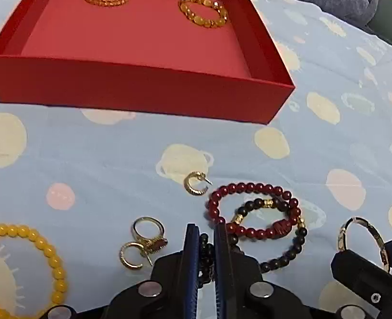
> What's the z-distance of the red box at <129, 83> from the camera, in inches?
Depth: 8.0 inches.
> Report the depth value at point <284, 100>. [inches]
About 9.4 inches from the camera.
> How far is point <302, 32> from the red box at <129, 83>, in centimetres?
Looks like 33.8 centimetres.
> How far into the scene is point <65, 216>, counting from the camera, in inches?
Looks like 6.7 inches.
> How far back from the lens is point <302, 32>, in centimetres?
Maybe 41.7 centimetres.
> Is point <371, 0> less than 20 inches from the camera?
No.
